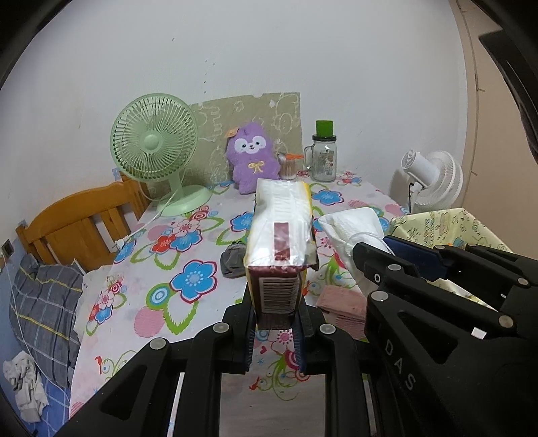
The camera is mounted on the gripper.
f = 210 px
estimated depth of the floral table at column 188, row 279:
322 millimetres.
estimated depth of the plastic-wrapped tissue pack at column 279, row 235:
68 millimetres.
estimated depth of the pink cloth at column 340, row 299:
256 millimetres.
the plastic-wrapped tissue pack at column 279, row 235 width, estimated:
23 millimetres.
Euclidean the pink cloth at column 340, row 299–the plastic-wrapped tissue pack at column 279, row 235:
224 millimetres.
